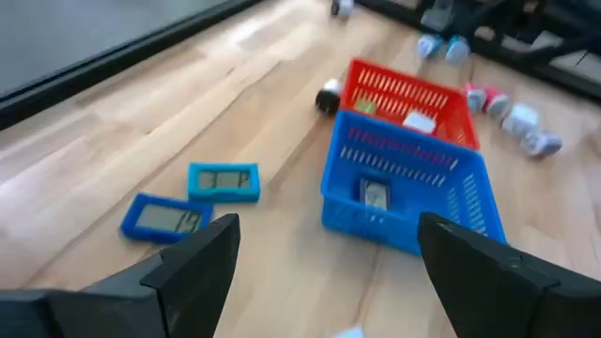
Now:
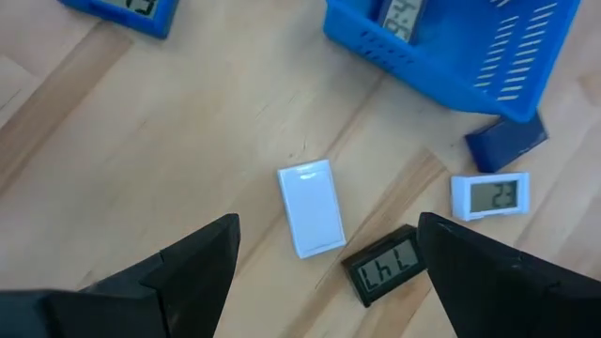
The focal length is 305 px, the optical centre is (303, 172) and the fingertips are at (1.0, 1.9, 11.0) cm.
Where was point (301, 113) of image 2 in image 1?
[321, 292]
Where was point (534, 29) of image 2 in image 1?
[470, 191]
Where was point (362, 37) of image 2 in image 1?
[355, 217]
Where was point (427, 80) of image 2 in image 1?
[414, 238]
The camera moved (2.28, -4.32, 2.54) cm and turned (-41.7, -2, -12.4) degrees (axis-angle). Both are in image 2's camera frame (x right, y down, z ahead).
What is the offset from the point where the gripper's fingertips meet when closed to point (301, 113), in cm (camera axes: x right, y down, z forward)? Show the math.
In image 1: (321, 292)
Lens distortion: small
Corrected for the turn = (321, 292) rotated by (41.7, 2, 12.4) degrees = (331, 64)
Disparity in y = 64 - 113 = -49 px
Pixels from centre = 64 - 172 = -108 px
Depth = (focal length * move down - pixels from centre * move ahead) / disparity = (305 * (-4.32) - (-108) * 2.54) / (-49) = (-1317.6 - (-274.32)) / (-49) = -1043.28 / (-49) = 21.3 cm
Right of the camera = (x - centre x) * depth / focal length = (301 - 303) * 21.3 / 305 = -0.1 cm
Down from the camera = (y - centre y) * depth / focal length = (113 - 172) * 21.3 / 305 = -4.1 cm
From the fingertips = (right, down, depth) - fingertips = (-0.1, -4.1, 21.3) - (1.0, 1.9, 11.0) = (-1.1, -6.0, 10.3) cm
Between the fingers? no
